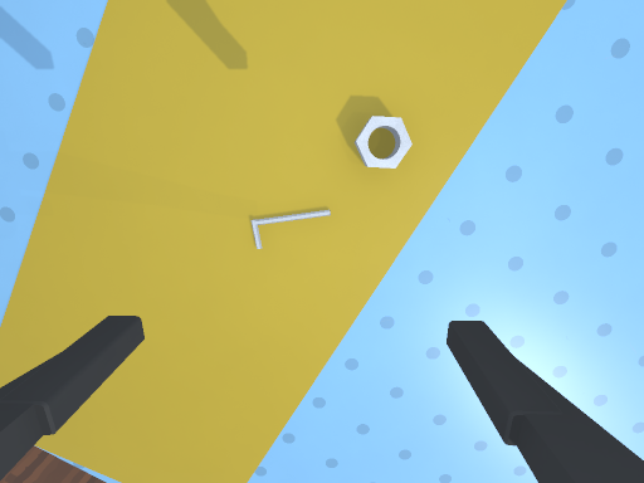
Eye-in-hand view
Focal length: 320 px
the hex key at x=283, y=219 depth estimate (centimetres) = 19.1
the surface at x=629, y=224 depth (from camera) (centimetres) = 19.1
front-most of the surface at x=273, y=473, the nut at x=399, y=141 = nut at x=399, y=141
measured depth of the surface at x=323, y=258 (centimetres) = 20.0
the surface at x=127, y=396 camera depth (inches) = 9.1
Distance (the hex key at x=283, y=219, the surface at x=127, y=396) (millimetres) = 176
